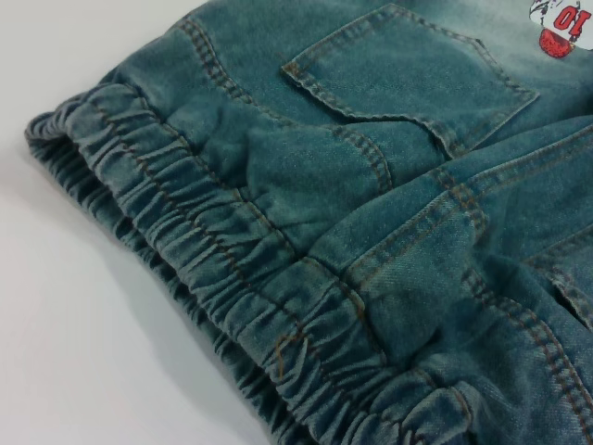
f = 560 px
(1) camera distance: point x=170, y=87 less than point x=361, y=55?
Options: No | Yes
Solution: Yes
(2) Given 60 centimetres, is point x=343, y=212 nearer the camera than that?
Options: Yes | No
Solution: Yes
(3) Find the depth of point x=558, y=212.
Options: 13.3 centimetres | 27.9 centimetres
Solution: 27.9 centimetres
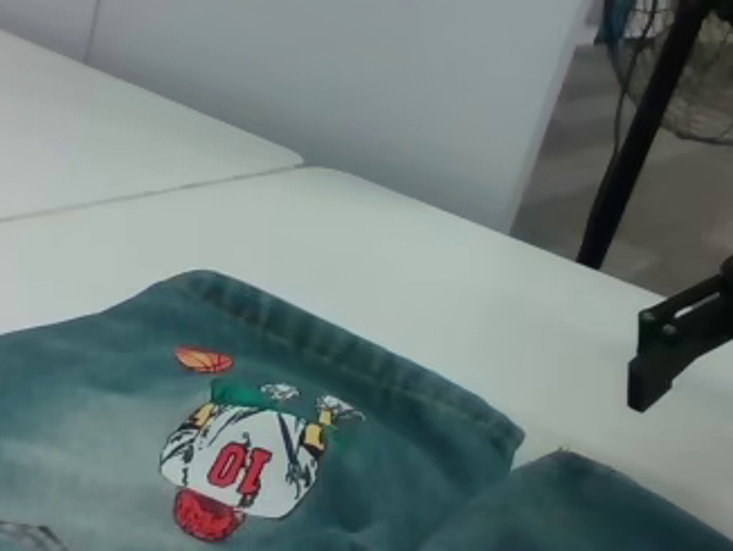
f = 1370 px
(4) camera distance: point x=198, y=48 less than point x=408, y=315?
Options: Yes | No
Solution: No
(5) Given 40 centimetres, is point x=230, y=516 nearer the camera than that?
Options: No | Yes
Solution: No
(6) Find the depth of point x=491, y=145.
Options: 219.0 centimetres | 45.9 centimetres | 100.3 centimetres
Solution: 100.3 centimetres
